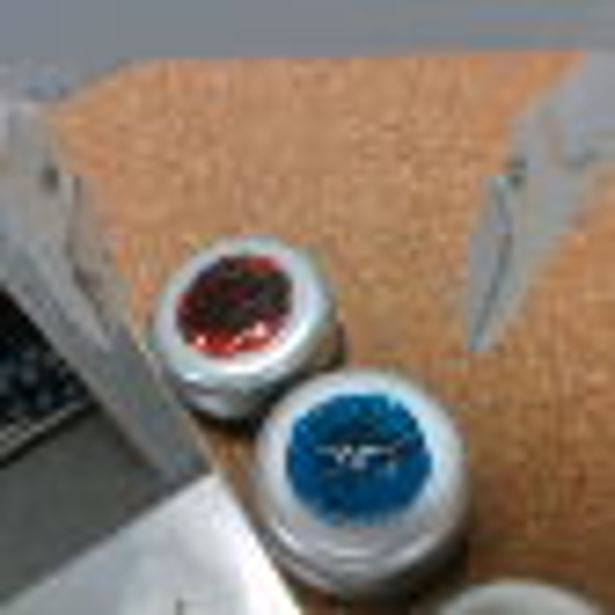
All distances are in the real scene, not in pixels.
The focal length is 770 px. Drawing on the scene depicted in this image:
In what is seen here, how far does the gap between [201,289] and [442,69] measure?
186 mm

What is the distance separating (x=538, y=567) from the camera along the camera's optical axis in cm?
24.6

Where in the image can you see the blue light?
(362, 457)

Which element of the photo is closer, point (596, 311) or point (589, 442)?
point (589, 442)

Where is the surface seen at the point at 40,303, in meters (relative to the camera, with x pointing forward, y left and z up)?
(0.971, 0.344, 0.006)

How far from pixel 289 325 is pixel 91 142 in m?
0.19

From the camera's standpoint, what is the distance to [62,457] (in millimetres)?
1400

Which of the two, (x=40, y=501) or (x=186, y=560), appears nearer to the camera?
(x=186, y=560)

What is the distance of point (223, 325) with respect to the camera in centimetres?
26.7

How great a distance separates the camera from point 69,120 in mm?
412

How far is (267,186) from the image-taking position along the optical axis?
36.0 centimetres

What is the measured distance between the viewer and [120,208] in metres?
0.37

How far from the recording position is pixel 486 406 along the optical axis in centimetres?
28.0

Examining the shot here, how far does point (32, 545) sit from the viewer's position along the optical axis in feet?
4.32

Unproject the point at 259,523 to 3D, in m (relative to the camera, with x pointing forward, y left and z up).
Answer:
(0.234, 0.017, -0.065)

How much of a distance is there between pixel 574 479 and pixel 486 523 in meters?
0.03

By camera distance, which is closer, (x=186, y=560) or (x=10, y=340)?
(x=186, y=560)

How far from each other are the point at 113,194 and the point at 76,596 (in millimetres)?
432
